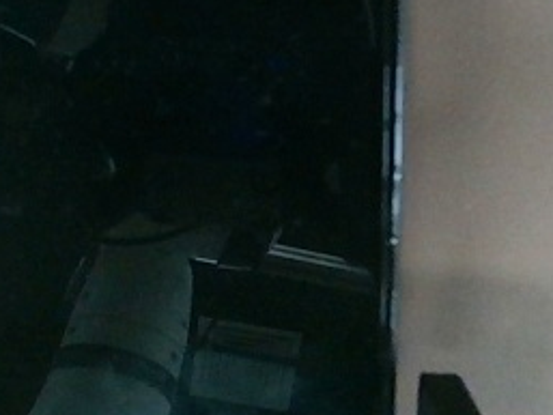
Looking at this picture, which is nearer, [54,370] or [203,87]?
[203,87]

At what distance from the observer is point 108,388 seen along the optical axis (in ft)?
0.47

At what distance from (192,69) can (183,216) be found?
0.93 inches

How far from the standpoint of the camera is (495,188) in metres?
0.14

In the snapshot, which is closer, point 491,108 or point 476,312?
point 491,108

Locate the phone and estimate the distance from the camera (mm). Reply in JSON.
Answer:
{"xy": [166, 216], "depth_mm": 127}

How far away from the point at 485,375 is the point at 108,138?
0.08 metres

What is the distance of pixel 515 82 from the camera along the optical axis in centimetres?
12.7

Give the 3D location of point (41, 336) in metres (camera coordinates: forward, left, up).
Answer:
(0.139, 0.039, -0.021)

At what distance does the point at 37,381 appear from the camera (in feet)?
0.47

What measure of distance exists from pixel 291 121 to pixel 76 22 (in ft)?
0.11

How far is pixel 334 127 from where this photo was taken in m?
0.12

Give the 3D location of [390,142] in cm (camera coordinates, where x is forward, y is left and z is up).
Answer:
(12.1, -1.6, 0.9)

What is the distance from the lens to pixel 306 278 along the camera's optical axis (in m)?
0.13

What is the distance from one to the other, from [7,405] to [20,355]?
1.2 centimetres

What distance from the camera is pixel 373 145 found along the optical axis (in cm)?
12.0

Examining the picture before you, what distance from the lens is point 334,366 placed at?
14.1cm

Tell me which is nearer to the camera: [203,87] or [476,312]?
[203,87]
